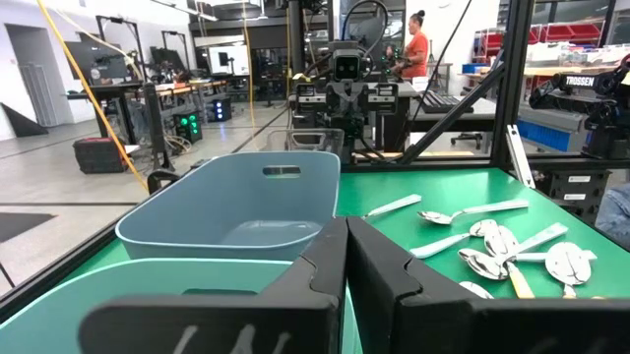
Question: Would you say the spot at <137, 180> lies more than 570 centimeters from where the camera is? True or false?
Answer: false

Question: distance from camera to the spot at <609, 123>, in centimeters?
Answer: roughly 70.9 centimeters

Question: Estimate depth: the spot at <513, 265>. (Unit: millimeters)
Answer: roughly 366 millimeters

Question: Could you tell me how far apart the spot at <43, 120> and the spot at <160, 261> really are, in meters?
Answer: roughly 6.374 meters

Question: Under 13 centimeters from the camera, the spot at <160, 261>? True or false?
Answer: false

